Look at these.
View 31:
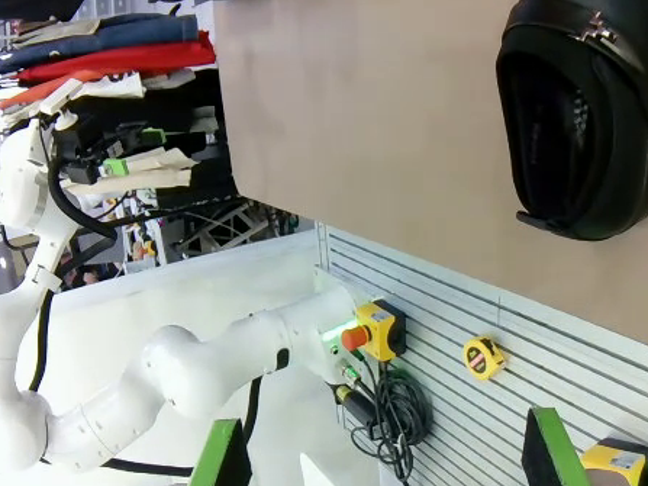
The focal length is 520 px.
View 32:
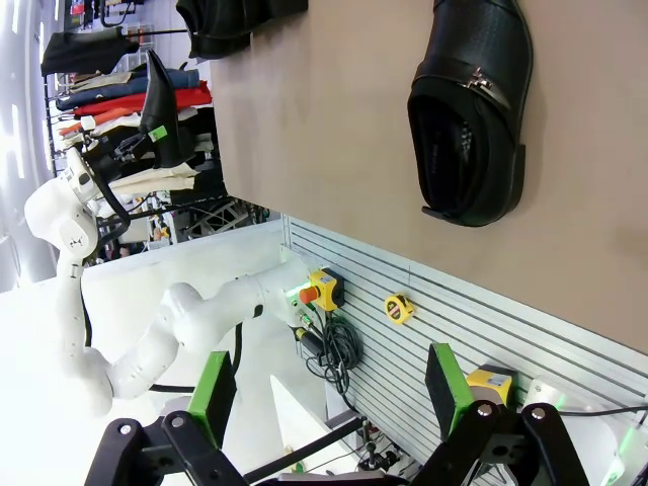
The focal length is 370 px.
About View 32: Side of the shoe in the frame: right.
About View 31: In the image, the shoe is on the right.
